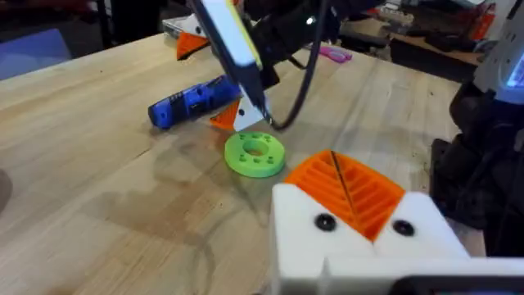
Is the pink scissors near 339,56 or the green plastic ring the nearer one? the green plastic ring
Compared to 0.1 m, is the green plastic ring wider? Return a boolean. false
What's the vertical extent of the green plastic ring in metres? about 0.021 m
